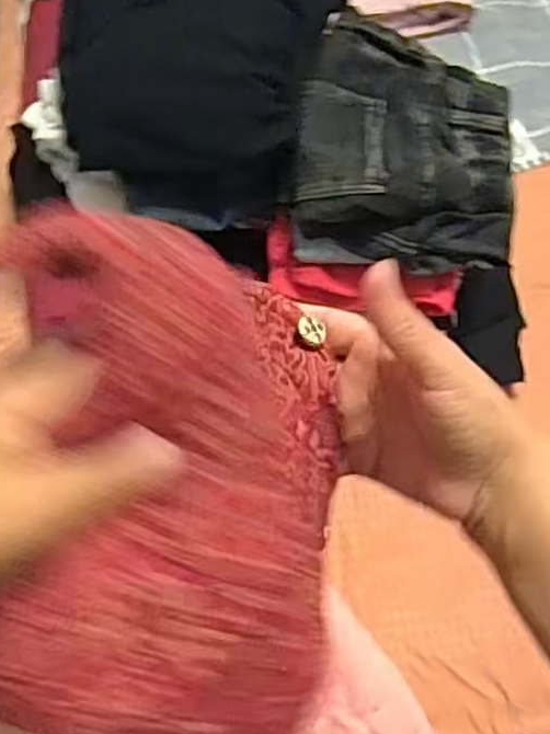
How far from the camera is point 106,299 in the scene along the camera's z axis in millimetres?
262

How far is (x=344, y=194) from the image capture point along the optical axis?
71.3 cm

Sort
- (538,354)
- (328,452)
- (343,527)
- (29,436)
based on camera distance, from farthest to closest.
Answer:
(538,354) → (343,527) → (328,452) → (29,436)

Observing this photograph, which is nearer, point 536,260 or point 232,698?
point 232,698

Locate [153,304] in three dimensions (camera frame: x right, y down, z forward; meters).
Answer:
(-0.043, -0.023, 0.267)

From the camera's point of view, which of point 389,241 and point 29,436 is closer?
point 29,436

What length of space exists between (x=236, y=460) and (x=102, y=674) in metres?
0.091

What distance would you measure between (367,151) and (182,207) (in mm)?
196

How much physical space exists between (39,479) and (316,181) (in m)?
0.505

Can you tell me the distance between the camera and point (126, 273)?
0.262 meters

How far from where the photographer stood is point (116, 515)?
0.281 m

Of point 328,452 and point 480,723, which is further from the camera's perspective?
point 480,723

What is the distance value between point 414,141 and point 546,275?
0.410 m

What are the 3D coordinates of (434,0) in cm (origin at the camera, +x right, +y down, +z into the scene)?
(25.5, -58.8, 118.5)

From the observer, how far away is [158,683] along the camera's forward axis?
0.277 metres

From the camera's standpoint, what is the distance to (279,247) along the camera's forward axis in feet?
2.609

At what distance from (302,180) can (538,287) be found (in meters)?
0.489

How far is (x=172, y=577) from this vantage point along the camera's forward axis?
0.286 m

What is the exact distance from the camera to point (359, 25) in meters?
0.798

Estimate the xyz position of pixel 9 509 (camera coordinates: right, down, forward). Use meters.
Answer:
(-0.093, 0.050, 0.263)

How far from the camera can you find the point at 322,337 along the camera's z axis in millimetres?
372

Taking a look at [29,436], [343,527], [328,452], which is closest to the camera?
[29,436]

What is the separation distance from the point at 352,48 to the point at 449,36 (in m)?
0.544
